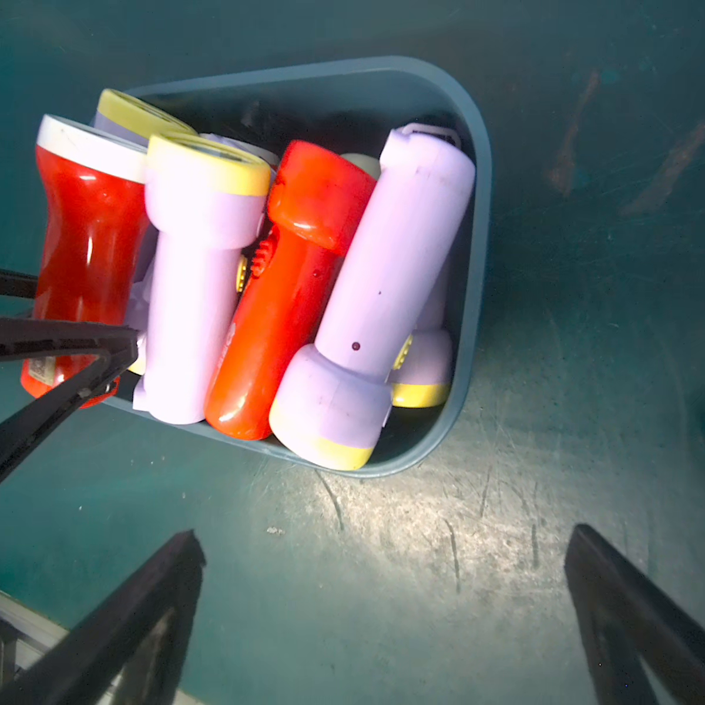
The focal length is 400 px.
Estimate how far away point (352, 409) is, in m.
0.154
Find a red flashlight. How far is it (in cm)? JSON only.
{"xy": [322, 189], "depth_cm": 16.8}
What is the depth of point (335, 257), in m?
0.179
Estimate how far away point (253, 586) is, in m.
0.265
